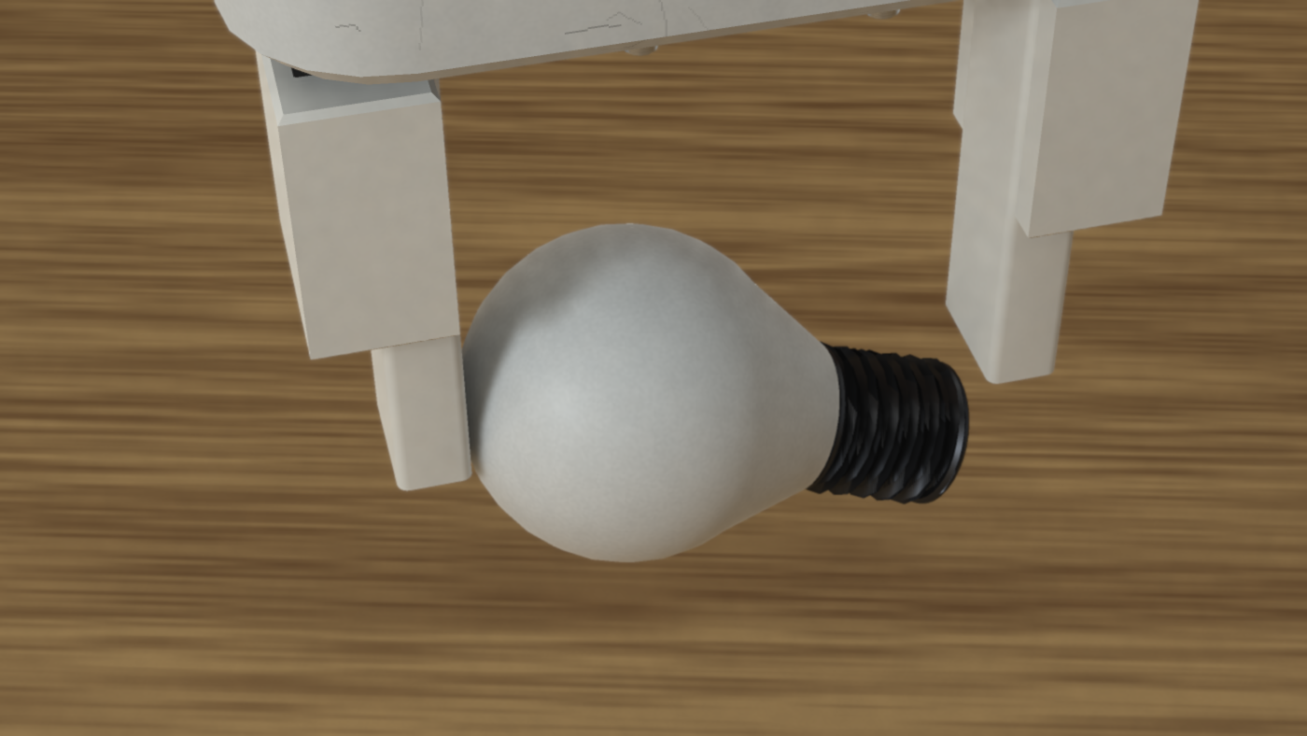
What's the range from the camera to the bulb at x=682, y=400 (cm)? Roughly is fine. The bulb at x=682, y=400 sits 35 cm from the camera.
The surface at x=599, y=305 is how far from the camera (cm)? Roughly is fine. Looking through the camera, the surface at x=599, y=305 is about 36 cm away.
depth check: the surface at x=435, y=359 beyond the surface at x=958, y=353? No.
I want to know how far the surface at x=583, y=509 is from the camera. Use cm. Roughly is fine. The surface at x=583, y=509 sits 36 cm from the camera.
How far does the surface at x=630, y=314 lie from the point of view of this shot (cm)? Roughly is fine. The distance between the lens and the surface at x=630, y=314 is 36 cm.
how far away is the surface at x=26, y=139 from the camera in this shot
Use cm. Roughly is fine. From where the picture was taken, the surface at x=26, y=139 is about 67 cm away.
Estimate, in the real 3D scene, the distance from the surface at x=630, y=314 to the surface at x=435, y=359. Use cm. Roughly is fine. The distance from the surface at x=630, y=314 to the surface at x=435, y=359 is 3 cm.
